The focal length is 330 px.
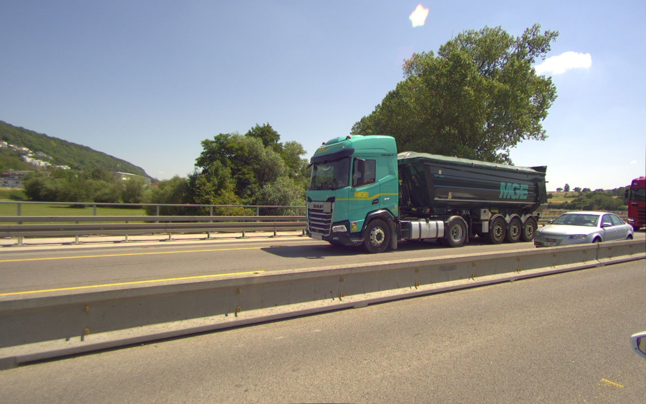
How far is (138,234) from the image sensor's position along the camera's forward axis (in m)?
12.0

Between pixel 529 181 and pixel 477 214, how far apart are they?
153 inches

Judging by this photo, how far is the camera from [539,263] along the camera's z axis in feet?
24.8

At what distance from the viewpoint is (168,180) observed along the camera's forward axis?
2027 inches

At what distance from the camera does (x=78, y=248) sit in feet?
31.3

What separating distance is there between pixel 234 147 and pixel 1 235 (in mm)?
41304

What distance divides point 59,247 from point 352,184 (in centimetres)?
866

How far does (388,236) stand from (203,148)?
4939 centimetres

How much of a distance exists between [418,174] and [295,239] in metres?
5.23

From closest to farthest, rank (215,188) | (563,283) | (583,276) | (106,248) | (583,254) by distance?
(563,283), (583,276), (583,254), (106,248), (215,188)

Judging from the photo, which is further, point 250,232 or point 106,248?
point 250,232

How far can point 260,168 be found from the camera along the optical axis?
191 feet

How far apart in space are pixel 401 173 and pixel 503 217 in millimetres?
6303

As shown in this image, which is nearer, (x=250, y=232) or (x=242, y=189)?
(x=250, y=232)

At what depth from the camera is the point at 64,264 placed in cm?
731

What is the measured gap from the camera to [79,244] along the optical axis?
32.1 feet

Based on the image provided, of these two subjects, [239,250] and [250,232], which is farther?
[250,232]

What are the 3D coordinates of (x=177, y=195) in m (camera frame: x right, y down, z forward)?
(-22.02, -1.24, 49.28)

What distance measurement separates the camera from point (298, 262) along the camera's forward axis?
8.02 m

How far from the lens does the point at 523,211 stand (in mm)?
14984

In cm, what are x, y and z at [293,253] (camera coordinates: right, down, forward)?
(-91, 135, 962)

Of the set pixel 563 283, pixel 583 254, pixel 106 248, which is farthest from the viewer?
pixel 106 248

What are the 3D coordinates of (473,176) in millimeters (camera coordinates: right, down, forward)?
(5747, -1046, 12878)
